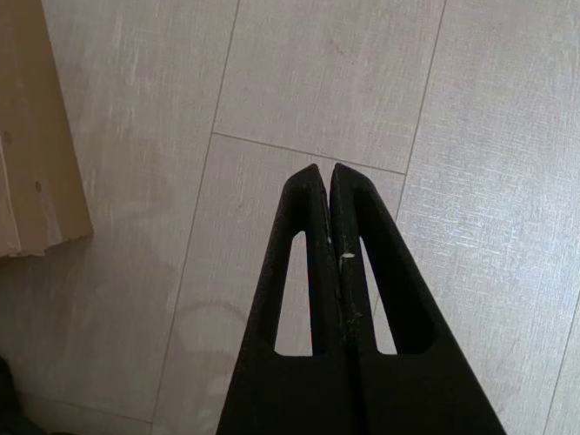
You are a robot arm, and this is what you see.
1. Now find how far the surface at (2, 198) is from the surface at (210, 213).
0.212 meters
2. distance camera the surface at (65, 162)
0.573 meters
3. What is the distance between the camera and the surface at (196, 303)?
0.614 meters
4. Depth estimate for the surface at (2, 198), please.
0.464 meters
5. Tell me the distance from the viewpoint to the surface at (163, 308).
0.615 meters
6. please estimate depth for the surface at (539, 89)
0.591 meters
